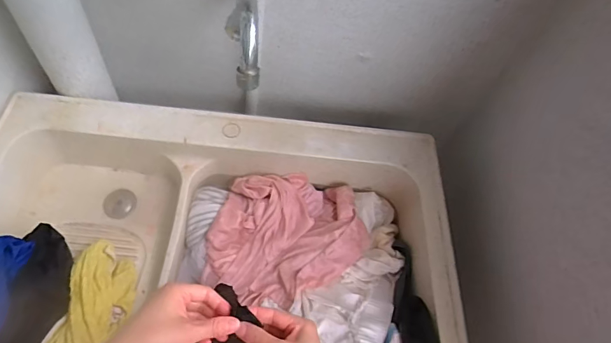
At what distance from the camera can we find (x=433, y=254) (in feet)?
2.384

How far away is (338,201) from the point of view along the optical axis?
815 mm

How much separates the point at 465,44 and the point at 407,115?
214 millimetres

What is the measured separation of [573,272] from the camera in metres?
0.578

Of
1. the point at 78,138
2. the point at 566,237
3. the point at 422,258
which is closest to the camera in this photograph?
the point at 566,237

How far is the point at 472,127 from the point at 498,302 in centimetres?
34.7

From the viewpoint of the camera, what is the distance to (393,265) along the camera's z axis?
0.781m

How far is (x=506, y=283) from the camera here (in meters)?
0.706

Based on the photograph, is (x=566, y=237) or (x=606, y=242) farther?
(x=566, y=237)

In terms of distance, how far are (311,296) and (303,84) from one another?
0.436m

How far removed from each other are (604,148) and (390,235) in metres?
0.376

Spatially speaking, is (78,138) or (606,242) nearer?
(606,242)

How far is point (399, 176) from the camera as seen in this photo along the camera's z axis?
2.661 feet

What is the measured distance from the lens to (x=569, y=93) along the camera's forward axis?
62.1 cm

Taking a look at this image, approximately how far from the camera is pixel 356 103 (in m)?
0.932

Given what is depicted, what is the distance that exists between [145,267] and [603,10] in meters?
0.802

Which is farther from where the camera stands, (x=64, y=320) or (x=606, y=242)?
(x=64, y=320)

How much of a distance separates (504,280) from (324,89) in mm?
492

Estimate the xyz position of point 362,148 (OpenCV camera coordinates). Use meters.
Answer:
(0.107, -0.044, 0.801)

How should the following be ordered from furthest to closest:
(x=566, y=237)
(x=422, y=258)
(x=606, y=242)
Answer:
(x=422, y=258), (x=566, y=237), (x=606, y=242)

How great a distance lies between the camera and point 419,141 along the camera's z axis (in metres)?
0.831

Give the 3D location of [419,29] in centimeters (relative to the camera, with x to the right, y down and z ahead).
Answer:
(20.1, -25.5, 74.3)

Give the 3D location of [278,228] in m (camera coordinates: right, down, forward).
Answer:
(-0.054, 0.110, 0.792)
